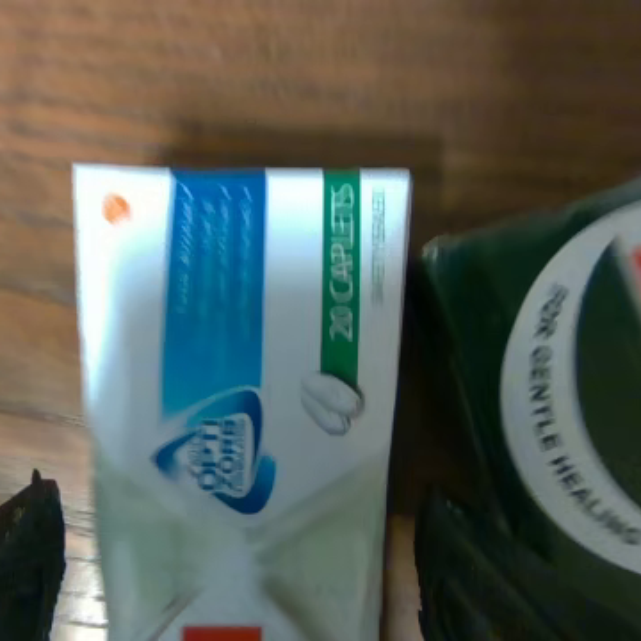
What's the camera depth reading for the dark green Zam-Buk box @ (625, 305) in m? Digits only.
0.082
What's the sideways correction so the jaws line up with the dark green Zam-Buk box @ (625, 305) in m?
right: 0.056
